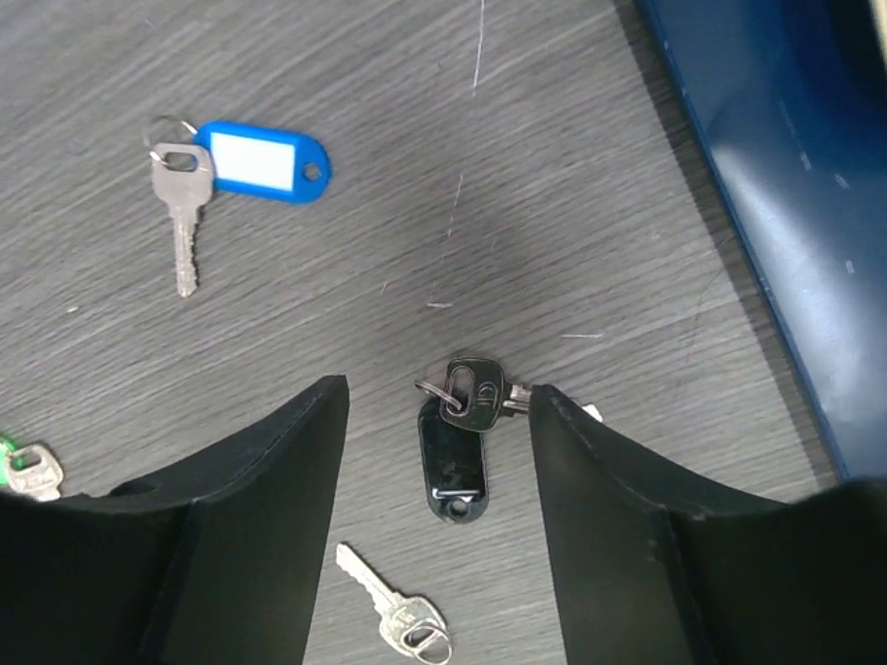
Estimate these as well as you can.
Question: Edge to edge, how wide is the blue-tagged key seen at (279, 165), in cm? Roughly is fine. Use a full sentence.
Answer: Side to side, the width of the blue-tagged key seen at (279, 165) is about 2cm.

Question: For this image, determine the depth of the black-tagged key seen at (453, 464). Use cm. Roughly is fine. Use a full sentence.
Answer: The camera depth at the black-tagged key seen at (453, 464) is 19cm.

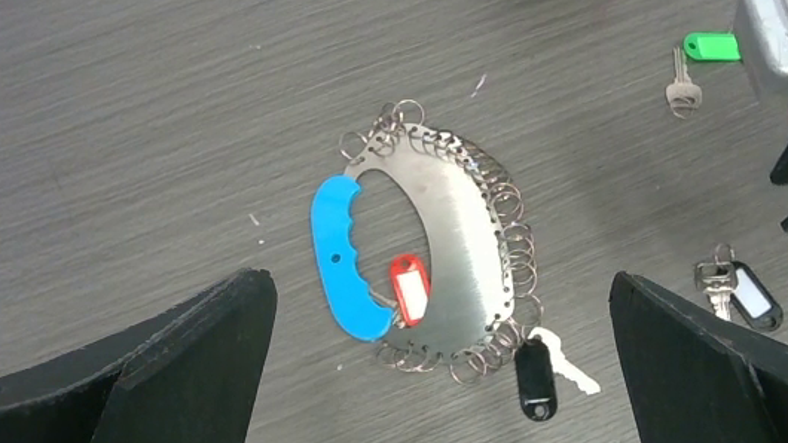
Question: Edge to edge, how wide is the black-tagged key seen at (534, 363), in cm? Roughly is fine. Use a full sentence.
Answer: Side to side, the width of the black-tagged key seen at (534, 363) is about 2cm.

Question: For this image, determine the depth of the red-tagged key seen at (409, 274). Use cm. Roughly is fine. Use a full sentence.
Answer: The camera depth at the red-tagged key seen at (409, 274) is 37cm.

